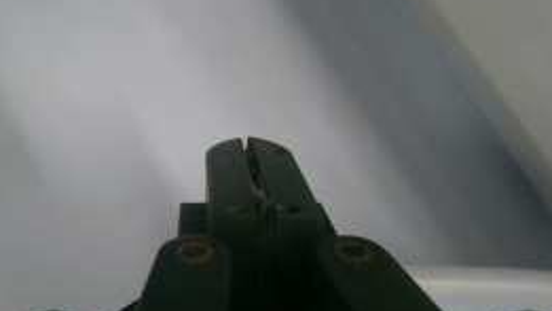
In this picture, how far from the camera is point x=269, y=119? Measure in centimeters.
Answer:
About 16.7 cm.
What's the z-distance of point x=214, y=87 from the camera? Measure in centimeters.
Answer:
About 16.4 cm.
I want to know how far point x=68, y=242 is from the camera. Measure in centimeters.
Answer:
About 14.3 cm.
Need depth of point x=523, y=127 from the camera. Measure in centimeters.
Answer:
About 17.0 cm.
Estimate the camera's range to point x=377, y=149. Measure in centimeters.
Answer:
About 17.4 cm.
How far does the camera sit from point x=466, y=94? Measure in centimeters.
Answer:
About 18.5 cm.
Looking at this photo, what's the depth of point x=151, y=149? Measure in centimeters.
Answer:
About 15.5 cm.
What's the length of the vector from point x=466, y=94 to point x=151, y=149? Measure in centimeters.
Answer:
About 12.0 cm.
